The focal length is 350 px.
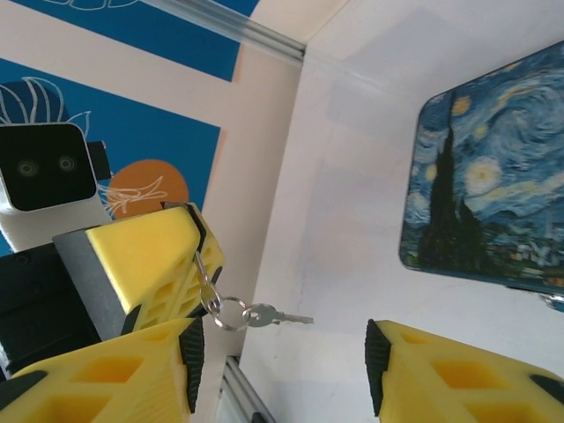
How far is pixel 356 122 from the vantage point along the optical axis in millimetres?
493

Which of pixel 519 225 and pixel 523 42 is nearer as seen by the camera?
pixel 519 225

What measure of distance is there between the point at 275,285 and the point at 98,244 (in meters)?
0.52

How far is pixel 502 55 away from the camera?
0.964 feet

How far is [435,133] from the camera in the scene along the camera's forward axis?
24.3cm

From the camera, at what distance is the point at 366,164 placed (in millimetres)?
446

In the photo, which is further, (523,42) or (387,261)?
(387,261)

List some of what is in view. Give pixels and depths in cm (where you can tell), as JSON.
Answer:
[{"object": "key ring", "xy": [231, 310]}, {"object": "box", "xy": [493, 195], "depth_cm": 19.2}]

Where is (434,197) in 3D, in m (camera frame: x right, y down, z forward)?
(0.103, -0.009, 0.232)

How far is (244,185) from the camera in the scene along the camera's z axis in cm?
78.6

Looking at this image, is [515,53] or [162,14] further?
[162,14]

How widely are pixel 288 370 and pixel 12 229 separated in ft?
1.43

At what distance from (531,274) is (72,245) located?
206 millimetres

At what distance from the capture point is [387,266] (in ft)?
1.21

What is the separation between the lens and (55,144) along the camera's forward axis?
0.17 metres

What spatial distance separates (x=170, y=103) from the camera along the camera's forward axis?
0.73 m

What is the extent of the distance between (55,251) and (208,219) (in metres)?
0.59

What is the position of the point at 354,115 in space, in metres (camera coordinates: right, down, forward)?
(0.108, -0.139, 0.503)
